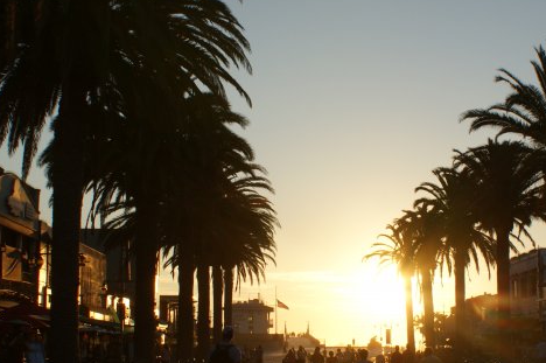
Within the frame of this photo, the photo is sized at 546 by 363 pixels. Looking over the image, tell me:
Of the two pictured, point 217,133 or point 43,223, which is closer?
point 217,133

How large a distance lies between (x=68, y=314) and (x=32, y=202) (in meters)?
26.1

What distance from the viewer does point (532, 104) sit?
3200cm

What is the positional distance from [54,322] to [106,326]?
26562mm

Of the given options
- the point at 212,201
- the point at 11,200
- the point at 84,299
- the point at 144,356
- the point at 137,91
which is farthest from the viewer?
the point at 84,299

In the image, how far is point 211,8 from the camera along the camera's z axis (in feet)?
68.7

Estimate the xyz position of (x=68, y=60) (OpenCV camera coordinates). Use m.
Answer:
(-3.99, -2.37, 18.70)

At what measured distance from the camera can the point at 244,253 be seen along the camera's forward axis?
1707 inches

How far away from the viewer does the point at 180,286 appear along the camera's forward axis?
35858mm

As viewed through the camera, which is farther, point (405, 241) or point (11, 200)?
point (405, 241)

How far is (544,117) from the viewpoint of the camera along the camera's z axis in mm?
31857

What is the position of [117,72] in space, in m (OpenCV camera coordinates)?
(-3.29, -2.30, 20.16)

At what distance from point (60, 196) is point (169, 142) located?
8.17 metres

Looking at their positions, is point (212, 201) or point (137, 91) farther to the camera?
point (212, 201)

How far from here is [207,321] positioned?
38859mm

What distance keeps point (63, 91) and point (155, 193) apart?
9557 millimetres

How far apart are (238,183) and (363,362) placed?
18.0 meters

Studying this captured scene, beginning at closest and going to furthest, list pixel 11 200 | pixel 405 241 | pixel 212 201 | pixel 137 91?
1. pixel 137 91
2. pixel 212 201
3. pixel 11 200
4. pixel 405 241

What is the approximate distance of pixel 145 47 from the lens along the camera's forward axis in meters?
18.7

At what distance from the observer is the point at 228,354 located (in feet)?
46.2

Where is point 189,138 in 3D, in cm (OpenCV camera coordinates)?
(-262, -136, 2978)

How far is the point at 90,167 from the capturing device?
27268mm

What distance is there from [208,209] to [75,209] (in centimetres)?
1364
